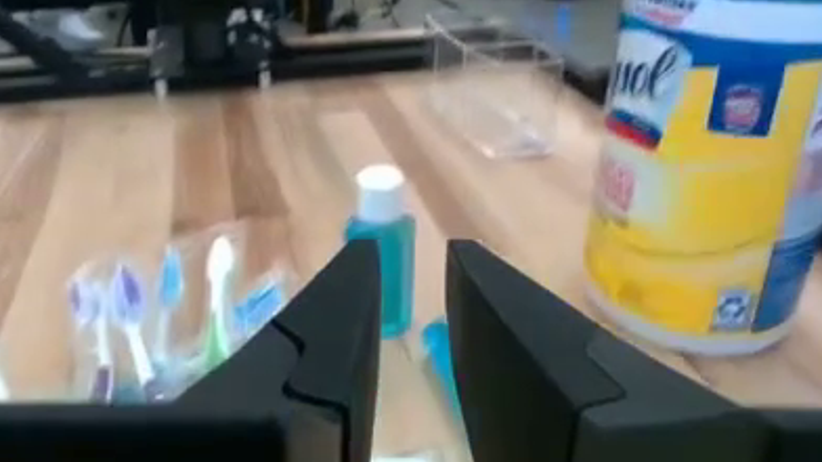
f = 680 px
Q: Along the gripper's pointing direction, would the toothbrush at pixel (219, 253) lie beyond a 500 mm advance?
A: no
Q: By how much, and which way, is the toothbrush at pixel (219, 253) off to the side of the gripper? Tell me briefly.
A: Best guess: 78 mm to the left.
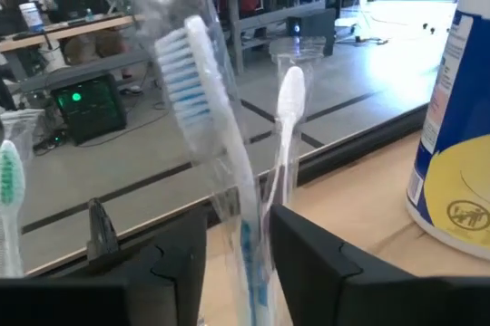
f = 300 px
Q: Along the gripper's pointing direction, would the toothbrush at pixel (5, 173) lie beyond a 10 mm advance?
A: yes
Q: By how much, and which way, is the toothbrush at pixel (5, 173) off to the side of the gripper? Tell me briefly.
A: Best guess: 100 mm to the left.
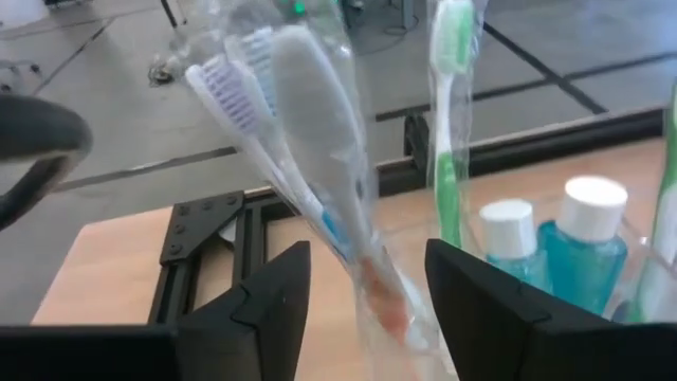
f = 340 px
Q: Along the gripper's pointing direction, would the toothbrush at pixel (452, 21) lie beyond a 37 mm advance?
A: yes
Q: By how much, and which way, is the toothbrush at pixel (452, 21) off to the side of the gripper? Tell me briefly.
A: Best guess: 35 mm to the right.
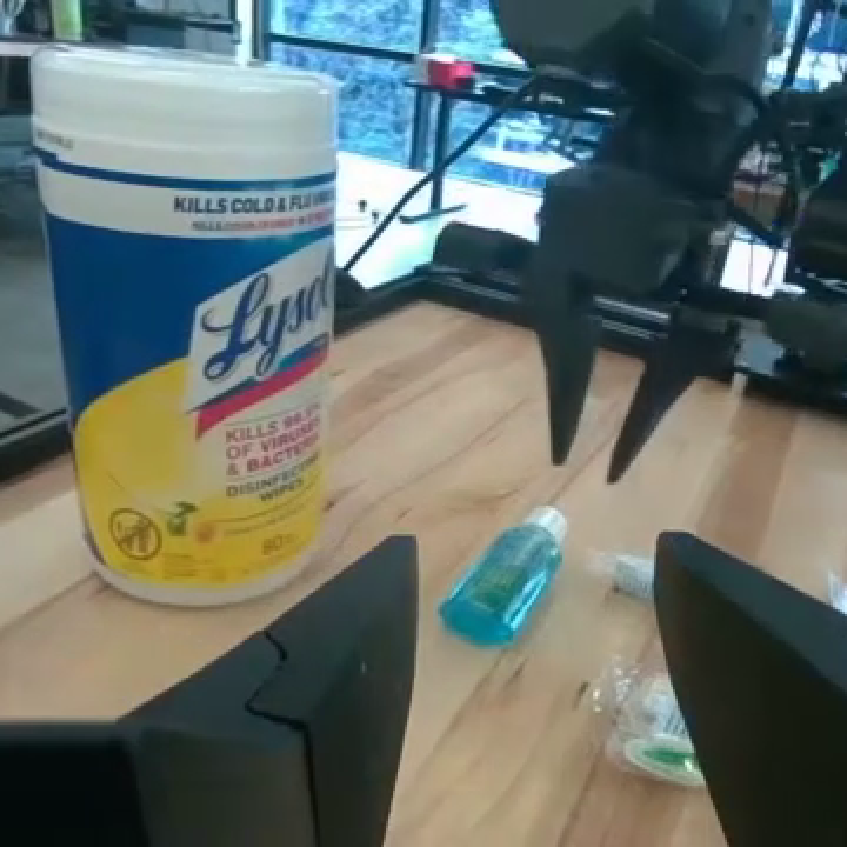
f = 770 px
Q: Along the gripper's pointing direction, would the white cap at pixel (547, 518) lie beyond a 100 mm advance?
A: yes
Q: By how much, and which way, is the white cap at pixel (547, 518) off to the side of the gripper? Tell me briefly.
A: Best guess: 25 mm to the right.
